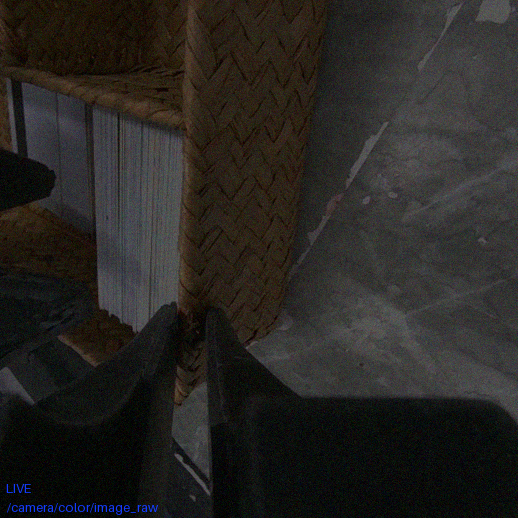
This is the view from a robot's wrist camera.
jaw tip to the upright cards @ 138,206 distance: 1.5 inches
